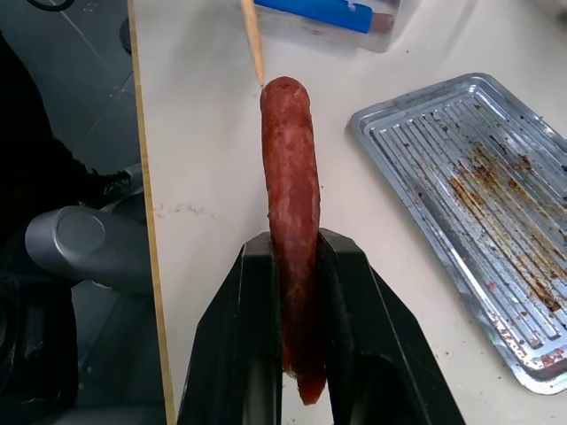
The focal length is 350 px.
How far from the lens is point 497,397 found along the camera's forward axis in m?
0.20

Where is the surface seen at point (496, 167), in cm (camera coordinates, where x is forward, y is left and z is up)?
(26.6, -16.8, 3.4)

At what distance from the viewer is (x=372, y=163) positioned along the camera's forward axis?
0.28 m

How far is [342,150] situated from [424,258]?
0.10m

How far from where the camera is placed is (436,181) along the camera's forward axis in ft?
0.86

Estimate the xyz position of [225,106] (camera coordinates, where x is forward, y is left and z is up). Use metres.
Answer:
(0.300, 0.045, 0.091)

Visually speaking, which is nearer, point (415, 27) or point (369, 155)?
point (369, 155)

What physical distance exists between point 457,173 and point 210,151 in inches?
7.54

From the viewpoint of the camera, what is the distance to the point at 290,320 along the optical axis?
7.9 centimetres

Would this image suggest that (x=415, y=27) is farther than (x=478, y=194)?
Yes

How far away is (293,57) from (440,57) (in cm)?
14.0

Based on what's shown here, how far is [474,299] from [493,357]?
0.04m

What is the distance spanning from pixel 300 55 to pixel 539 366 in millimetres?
308

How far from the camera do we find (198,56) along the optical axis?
0.33 meters

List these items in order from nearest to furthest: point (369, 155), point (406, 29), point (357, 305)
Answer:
point (357, 305)
point (369, 155)
point (406, 29)

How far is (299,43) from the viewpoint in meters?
0.35

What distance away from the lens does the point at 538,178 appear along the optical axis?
25.8cm

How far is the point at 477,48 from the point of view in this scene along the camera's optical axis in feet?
1.09

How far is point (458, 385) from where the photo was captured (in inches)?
7.93

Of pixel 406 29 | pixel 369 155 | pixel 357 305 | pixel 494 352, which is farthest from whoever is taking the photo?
pixel 406 29

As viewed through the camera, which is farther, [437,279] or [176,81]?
[176,81]

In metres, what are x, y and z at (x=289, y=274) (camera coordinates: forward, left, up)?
(0.081, -0.003, -0.014)

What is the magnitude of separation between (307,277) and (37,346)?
35.2cm
